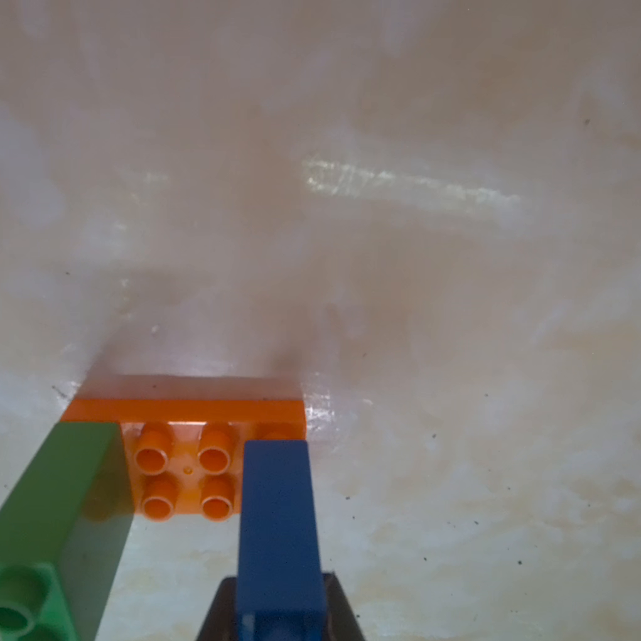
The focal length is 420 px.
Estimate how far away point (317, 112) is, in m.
0.090
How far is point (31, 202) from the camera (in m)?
0.096
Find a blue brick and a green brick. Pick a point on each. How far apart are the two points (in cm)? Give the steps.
Blue brick: at (280, 587), depth: about 7.3 cm
Green brick: at (51, 545), depth: about 7.7 cm
Gap across the image: about 4.2 cm
Depth gap = 7.7 - 7.3 = 0.4 cm
Straight-line distance = sqrt(gap across the image^2 + depth gap^2) = sqrt(4.2^2 + 0.4^2) = 4.2 cm
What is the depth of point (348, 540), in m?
0.147
